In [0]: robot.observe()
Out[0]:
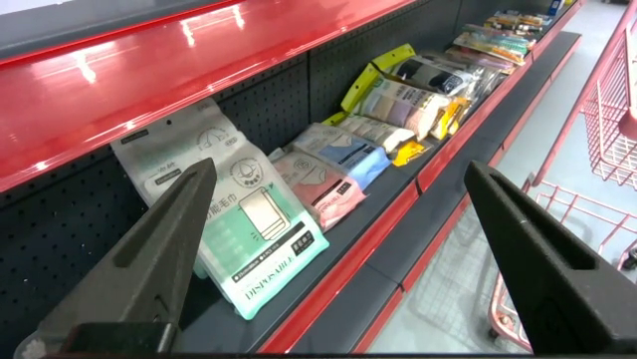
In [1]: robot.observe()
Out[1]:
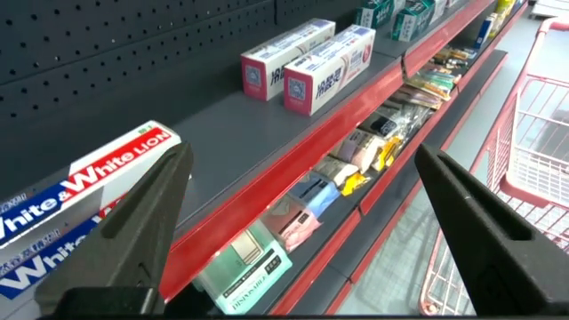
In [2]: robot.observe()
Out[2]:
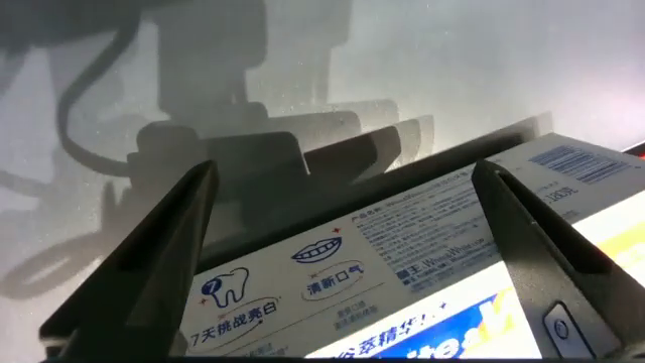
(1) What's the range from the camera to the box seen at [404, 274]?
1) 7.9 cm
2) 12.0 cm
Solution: 2
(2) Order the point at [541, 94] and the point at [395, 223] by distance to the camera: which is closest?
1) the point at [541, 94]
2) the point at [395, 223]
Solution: 2
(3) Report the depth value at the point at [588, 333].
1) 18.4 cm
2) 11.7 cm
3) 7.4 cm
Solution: 3
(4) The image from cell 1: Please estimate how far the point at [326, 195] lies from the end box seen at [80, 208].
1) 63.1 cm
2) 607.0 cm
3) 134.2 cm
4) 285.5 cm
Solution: 1
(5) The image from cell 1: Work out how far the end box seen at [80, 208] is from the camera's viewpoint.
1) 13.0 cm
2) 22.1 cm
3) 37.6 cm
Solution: 2
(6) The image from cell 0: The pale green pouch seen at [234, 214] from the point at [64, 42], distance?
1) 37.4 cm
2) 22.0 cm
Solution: 1
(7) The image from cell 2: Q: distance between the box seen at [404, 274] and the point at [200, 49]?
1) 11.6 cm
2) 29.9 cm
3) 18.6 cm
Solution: 1
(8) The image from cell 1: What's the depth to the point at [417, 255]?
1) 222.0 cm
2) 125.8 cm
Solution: 2
